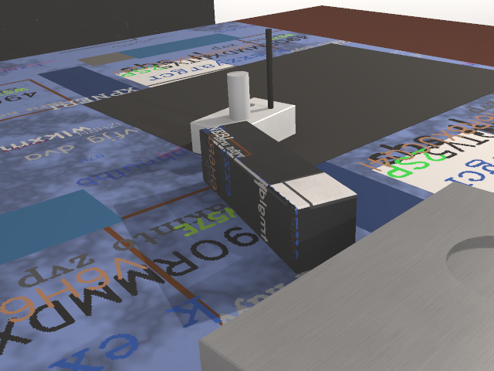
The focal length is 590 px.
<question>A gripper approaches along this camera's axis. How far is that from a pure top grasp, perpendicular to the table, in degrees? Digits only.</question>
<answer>65</answer>
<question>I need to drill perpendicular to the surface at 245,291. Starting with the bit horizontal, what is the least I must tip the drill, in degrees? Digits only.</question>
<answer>90</answer>
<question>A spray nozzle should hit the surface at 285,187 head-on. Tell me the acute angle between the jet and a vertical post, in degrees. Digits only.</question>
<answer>0</answer>
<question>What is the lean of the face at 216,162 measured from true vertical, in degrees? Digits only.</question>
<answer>0</answer>
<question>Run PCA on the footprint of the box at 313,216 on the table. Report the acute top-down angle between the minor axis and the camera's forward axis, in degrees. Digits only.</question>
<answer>66</answer>
